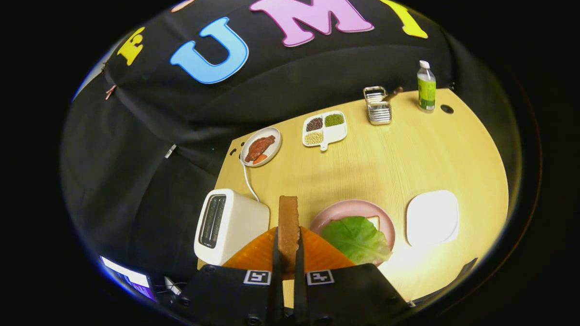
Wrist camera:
depth reading for the pink plate seen at x=352, y=210 (meters) = 0.33
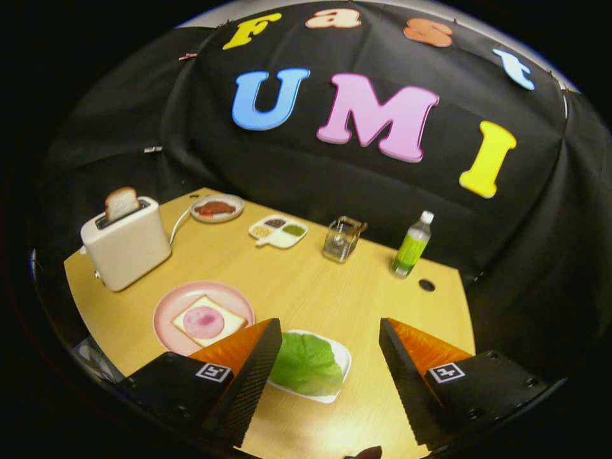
depth reading for the wooden desk seen at x=317, y=293 (meters) = 0.45
